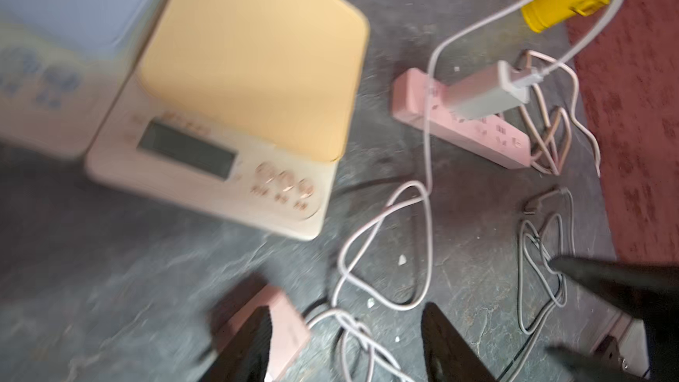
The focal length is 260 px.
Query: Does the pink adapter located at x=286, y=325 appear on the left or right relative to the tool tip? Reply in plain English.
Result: Left.
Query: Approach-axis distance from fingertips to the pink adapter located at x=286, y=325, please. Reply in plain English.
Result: 0.041 m forward.
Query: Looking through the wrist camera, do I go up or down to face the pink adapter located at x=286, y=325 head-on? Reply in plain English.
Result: Go down.
